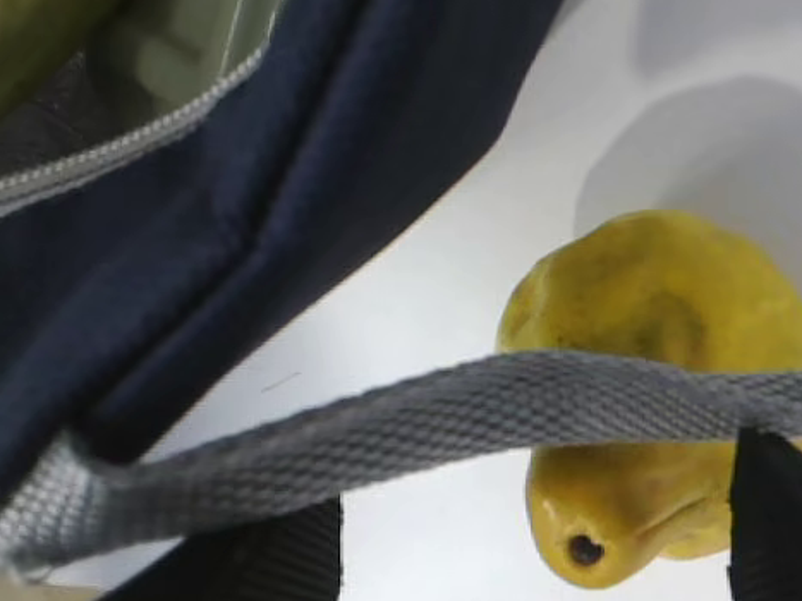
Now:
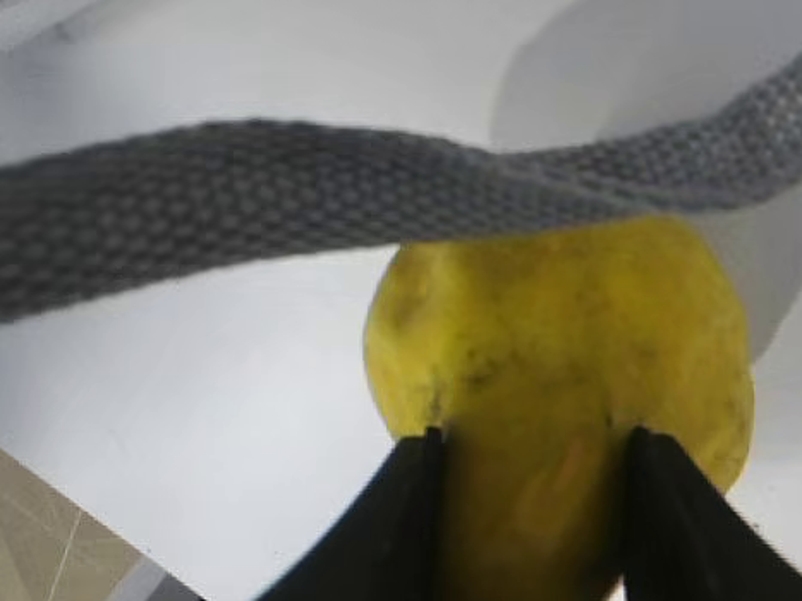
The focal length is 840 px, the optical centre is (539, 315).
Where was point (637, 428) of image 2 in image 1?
moved
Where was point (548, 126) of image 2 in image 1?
hidden
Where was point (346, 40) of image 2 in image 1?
[488, 270]
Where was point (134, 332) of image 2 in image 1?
hidden
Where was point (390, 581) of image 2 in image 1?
on the gripper
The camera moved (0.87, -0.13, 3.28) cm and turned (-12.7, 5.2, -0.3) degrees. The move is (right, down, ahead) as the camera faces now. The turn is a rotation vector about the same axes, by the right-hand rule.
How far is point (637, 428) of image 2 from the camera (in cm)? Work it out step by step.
Match in image 1: it moved, so can't triangulate
Depth ≈ 11.7 cm
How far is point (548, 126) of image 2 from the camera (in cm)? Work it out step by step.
Match in image 1: hidden, so can't triangulate
Depth ≈ 18.5 cm
